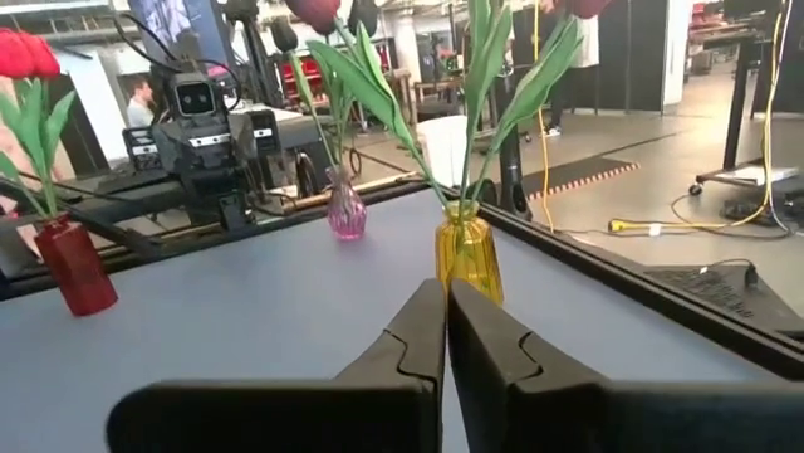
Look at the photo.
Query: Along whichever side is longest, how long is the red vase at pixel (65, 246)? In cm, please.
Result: It's about 12.8 centimeters long.
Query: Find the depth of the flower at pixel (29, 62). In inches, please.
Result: Somewhere near 17.1 inches.
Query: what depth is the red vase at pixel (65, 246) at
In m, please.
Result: About 0.501 meters from the camera.
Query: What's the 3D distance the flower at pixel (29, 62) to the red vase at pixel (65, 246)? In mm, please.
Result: Just about 213 millimeters.
